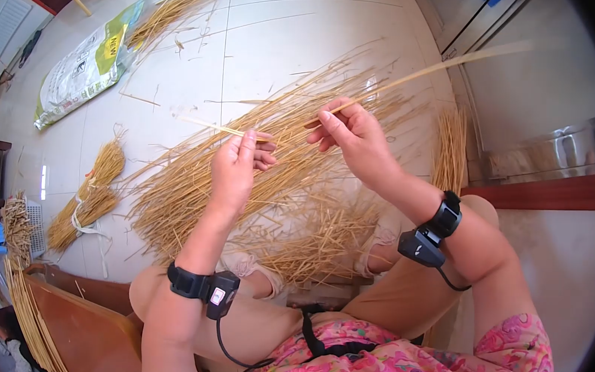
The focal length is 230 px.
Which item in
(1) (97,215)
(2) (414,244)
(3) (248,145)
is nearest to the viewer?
(2) (414,244)

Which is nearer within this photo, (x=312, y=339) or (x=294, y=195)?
(x=312, y=339)

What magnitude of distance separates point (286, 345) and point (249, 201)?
0.44 meters

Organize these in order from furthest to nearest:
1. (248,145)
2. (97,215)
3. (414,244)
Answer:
(97,215), (248,145), (414,244)

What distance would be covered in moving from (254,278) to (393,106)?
711mm

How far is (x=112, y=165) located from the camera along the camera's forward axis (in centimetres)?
66.1

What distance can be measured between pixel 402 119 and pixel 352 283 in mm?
568

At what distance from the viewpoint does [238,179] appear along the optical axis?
11.25 inches

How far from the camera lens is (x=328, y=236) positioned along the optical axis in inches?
25.44

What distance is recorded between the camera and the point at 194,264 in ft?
0.86

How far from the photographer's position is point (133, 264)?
688 mm

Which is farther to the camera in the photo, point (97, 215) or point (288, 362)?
point (97, 215)

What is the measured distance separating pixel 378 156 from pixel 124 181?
879mm

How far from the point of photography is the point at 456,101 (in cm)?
69.7

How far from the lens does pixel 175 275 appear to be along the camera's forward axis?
250mm

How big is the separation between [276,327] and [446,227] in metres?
0.36

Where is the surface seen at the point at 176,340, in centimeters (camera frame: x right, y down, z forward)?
(-15.6, 20.8, 22.4)

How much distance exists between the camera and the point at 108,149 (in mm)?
651

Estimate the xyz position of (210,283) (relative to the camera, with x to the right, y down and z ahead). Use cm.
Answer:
(-11.1, 12.8, 26.5)

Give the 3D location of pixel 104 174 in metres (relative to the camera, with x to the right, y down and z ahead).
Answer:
(-0.741, -0.051, 0.657)

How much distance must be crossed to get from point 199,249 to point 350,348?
27.7 centimetres

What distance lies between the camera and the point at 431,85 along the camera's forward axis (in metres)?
0.73
